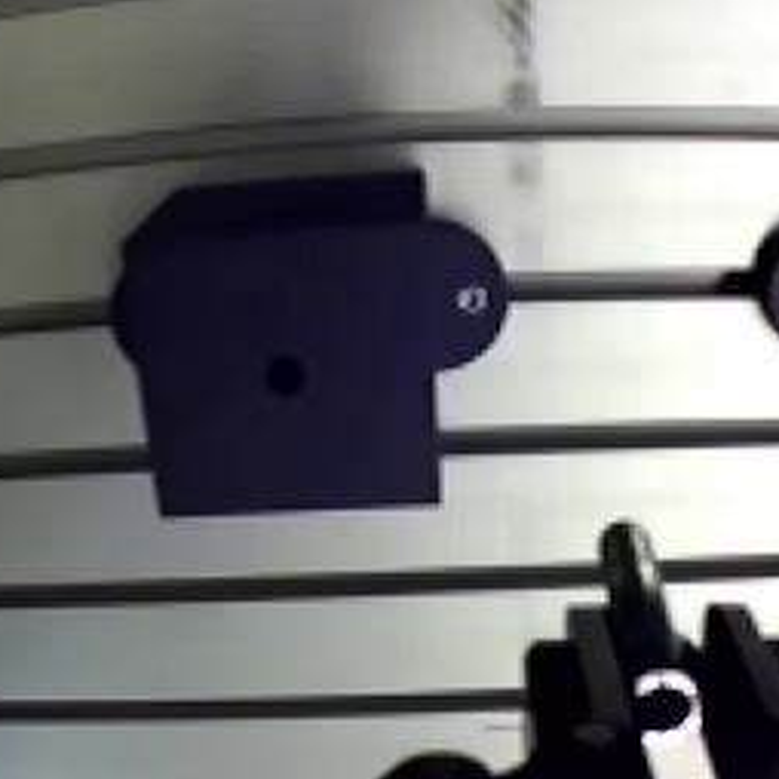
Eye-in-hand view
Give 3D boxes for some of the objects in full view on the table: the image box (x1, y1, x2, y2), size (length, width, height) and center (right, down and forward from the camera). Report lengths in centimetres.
black oval socket holder: [113, 172, 506, 515], [9.5, 7.6, 7.1], [-1.7, -1.9, 32.1] cm

